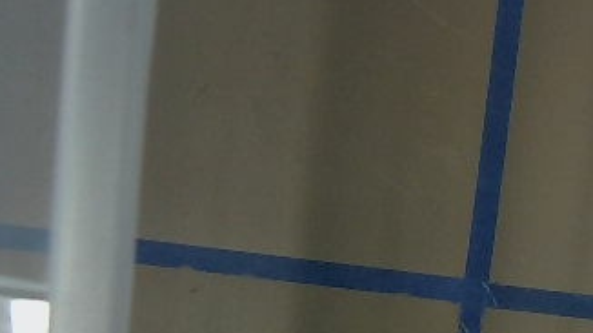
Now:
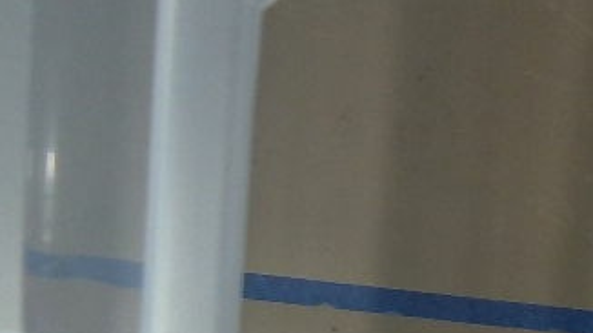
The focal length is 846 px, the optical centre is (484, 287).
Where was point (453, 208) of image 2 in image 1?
[307, 177]
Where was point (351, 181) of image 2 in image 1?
[209, 149]
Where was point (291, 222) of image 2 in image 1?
[152, 188]
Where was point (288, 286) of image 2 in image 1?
[149, 248]
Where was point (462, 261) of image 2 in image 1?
[315, 227]
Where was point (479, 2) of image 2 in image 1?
out of view
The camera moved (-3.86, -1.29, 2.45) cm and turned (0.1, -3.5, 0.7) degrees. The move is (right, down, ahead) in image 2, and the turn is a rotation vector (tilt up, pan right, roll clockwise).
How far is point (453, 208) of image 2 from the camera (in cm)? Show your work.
Same point in image 1: (307, 177)
Lens distortion: small
Corrected for the turn = (307, 177) rotated by (-0.1, 3.5, -0.7) degrees = (359, 182)
Shift in x = 359 − 453 = -94 px
Pixels from centre = 359 − 484 = -125 px
Depth = (focal length × move right − pixels from centre × move ahead) ÷ shift = (846 × (-3.86) − (-125) × 2.45) ÷ (-94) = (-3265.56 − (-306.25)) ÷ (-94) = -2959.31 ÷ (-94) = 31.5 cm
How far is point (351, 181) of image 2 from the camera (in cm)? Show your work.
Same point in image 1: (209, 149)
Lens distortion: small
Corrected for the turn = (209, 149) rotated by (-0.1, 3.5, -0.7) degrees = (264, 156)
Shift in x = 264 − 351 = -87 px
Pixels from centre = 264 − 484 = -220 px
Depth = (focal length × move right − pixels from centre × move ahead) ÷ shift = (846 × (-3.86) − (-220) × 2.45) ÷ (-87) = (-3265.56 − (-539)) ÷ (-87) = -2726.56 ÷ (-87) = 31.3 cm
